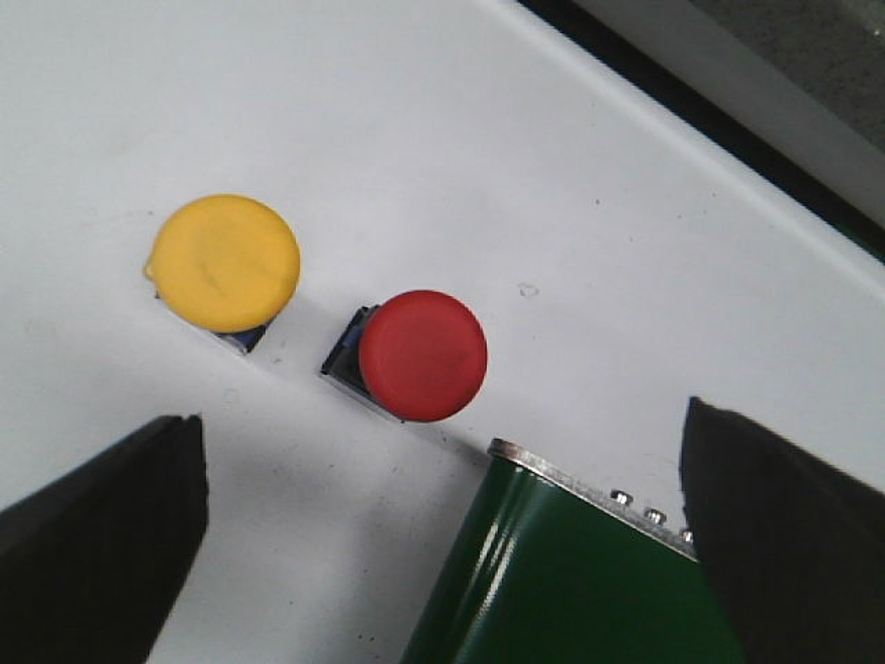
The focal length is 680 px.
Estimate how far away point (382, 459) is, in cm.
26.0
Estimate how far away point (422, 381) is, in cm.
19.3
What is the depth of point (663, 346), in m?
0.306
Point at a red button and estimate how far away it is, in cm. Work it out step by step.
Position in the image: (422, 354)
Edge pixels: (382, 408), (449, 296)
Span in the image = sqrt((449 - 382)^2 + (408 - 296)^2) = 131 px
Actual span ≈ 3.8 cm
Distance = focal length * actual span / span in the image = 680 * 3.8 / 131 = 19.7 cm
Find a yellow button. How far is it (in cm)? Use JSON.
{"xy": [224, 262], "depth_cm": 18.2}
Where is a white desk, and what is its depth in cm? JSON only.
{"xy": [553, 166], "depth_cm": 30.5}
